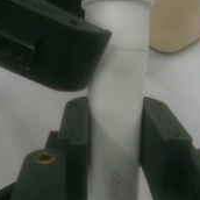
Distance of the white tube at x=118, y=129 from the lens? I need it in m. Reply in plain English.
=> Around 0.084 m.
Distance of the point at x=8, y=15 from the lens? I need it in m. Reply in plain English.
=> Around 0.069 m.
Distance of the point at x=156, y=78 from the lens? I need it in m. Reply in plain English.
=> Around 0.250 m.
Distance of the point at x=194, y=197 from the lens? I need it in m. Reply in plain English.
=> Around 0.066 m.
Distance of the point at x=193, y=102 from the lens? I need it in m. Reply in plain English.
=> Around 0.227 m.
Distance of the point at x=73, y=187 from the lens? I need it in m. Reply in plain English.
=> Around 0.071 m.
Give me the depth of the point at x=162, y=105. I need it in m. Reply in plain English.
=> Around 0.090 m.
